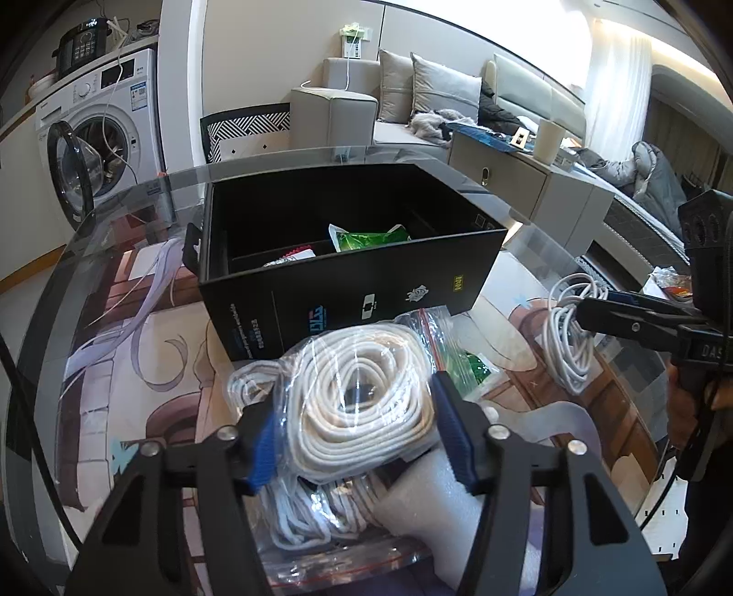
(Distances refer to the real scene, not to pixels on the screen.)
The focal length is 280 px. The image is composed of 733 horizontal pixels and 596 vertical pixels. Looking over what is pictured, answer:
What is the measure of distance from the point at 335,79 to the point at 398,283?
1.60 m

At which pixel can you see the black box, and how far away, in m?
(348, 284), 0.134 m

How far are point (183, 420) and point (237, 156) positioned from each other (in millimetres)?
1704

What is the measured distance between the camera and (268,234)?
21.7 cm

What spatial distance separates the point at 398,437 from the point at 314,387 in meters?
0.04

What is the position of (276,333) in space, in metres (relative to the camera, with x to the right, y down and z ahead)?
(-0.045, 0.015, 0.136)

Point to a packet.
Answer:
(367, 239)

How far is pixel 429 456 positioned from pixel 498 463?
1.93 inches

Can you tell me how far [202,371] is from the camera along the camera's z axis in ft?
0.49

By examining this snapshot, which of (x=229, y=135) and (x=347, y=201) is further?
(x=229, y=135)

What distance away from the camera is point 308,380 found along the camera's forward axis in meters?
0.10

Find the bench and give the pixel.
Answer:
(115, 257)

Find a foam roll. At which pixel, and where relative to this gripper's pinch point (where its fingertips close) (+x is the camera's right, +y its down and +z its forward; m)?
[426, 495], offset (0.023, 0.035, -0.047)

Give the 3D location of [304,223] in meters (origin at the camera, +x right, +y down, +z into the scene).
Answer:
(-0.051, -0.068, 0.225)

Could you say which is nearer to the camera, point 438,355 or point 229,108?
point 438,355

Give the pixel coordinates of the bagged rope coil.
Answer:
(362,394)

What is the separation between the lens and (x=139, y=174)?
759 mm

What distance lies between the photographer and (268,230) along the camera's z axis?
0.702ft

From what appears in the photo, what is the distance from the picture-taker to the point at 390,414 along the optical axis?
0.10 meters

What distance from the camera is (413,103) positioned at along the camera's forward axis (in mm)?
1203

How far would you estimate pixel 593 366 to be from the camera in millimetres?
180

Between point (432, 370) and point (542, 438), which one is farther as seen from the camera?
point (542, 438)
